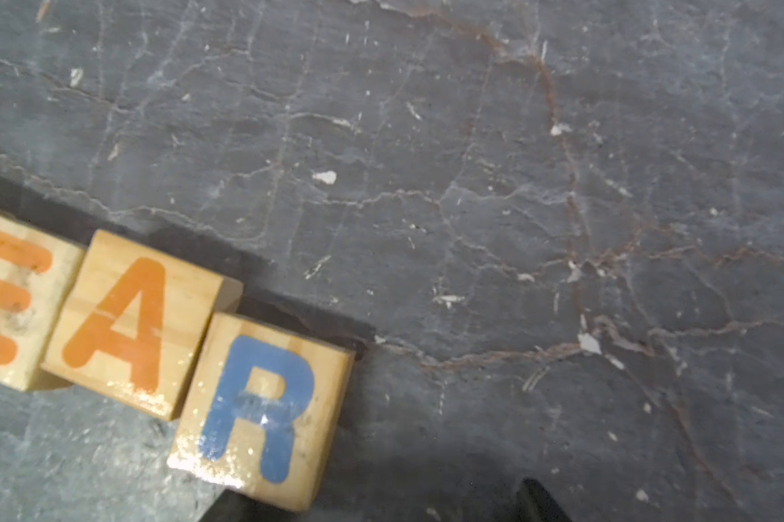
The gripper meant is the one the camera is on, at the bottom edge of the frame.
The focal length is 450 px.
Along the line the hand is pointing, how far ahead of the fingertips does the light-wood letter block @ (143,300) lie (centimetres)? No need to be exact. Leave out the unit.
2
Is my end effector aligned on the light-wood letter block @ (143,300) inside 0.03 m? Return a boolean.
False
